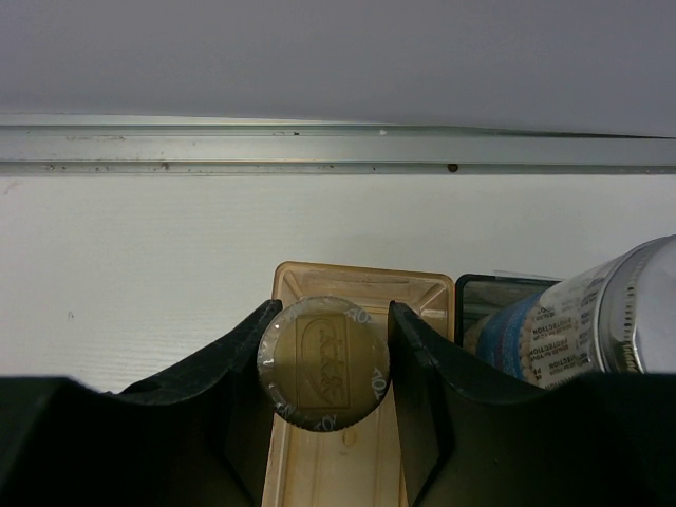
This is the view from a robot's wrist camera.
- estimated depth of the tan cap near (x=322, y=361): 9 cm.
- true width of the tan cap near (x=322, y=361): 3 cm.
